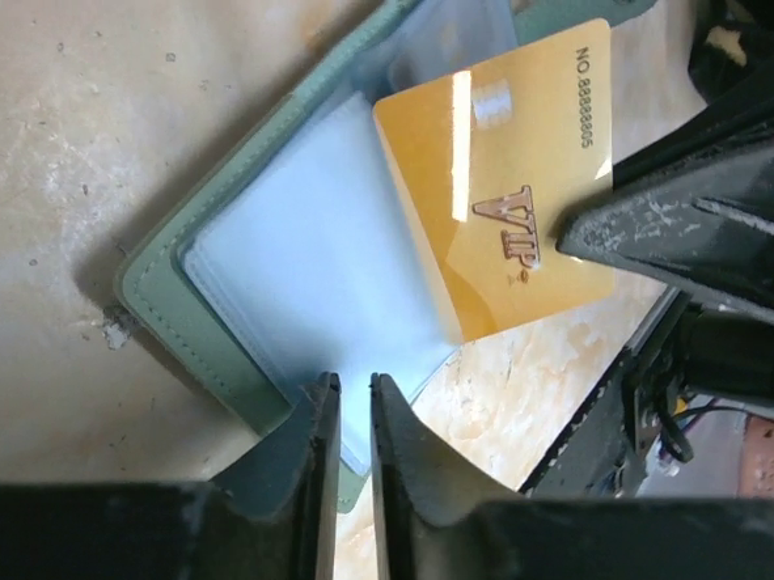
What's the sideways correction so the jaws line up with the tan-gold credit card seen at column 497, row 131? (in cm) 3.5 cm right
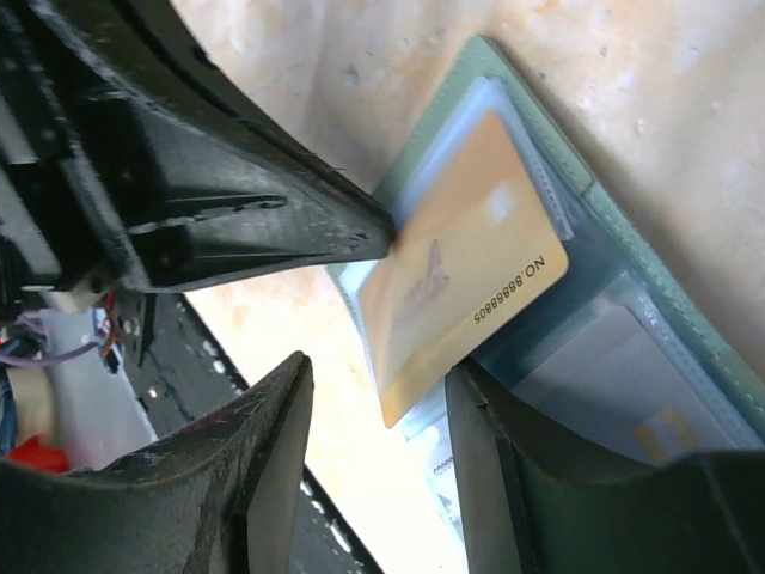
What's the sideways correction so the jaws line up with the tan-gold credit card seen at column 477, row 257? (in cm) 2.5 cm right
